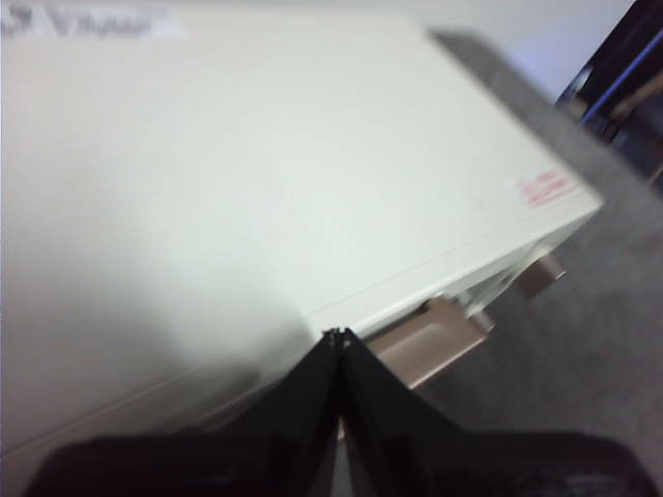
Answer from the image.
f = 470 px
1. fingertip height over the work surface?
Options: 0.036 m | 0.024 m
0.036 m
